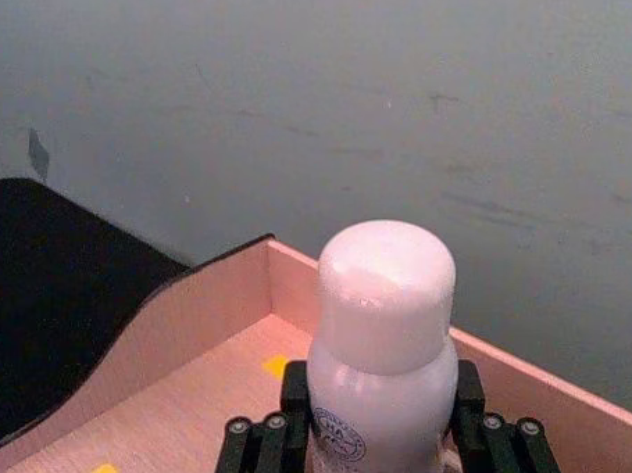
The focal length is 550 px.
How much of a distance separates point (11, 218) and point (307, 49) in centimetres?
50.2

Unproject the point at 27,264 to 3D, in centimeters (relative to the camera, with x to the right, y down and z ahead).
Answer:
(-30.1, 2.8, 59.4)

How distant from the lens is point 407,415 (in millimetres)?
135

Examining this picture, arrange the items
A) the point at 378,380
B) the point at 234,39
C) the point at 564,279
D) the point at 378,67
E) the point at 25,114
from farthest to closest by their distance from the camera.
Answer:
1. the point at 25,114
2. the point at 234,39
3. the point at 378,67
4. the point at 564,279
5. the point at 378,380

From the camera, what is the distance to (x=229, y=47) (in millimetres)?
410

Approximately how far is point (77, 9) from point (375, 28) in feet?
1.191

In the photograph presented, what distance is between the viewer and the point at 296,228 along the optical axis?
44.3 cm

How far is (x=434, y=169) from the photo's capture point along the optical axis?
328 mm

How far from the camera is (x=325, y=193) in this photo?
403mm

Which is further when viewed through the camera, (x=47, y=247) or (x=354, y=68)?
(x=47, y=247)

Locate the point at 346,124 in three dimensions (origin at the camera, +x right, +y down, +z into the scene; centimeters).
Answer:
(2.1, -7.5, 36.2)

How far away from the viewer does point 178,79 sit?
1.546ft

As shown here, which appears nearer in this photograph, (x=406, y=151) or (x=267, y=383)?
(x=267, y=383)

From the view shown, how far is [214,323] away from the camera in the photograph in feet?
1.080

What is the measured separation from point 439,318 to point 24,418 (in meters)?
0.387

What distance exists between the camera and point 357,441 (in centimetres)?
14.1

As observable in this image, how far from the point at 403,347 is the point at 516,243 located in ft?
0.684

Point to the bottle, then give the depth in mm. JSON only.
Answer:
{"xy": [385, 348], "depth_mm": 126}
